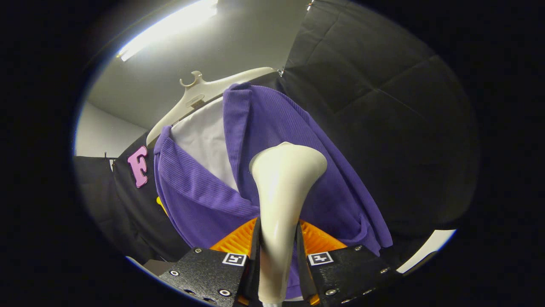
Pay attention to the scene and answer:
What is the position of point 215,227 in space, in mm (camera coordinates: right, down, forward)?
(-96, 121, 179)

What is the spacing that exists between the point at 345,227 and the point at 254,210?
137 millimetres

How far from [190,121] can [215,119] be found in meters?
0.053

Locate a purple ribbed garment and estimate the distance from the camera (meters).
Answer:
[273, 128], 0.196 meters

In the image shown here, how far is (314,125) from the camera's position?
0.652 ft

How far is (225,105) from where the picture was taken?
20.7 cm

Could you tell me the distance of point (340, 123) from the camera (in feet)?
2.275

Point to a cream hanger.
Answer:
[200,92]

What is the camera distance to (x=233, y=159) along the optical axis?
0.189 meters

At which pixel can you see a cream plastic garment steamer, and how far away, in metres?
(282, 187), 0.127 metres

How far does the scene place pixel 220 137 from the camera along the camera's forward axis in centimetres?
21.5

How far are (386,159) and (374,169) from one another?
0.356 ft

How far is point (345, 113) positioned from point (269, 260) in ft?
2.453

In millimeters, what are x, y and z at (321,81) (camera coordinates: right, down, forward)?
(257, -509, 650)

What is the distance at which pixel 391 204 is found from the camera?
523 mm

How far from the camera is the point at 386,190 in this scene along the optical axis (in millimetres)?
541

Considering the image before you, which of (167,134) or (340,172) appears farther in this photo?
(167,134)

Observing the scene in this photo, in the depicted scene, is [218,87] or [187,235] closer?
[187,235]

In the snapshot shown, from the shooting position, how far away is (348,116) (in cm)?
61.7

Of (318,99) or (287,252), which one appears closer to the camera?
(287,252)
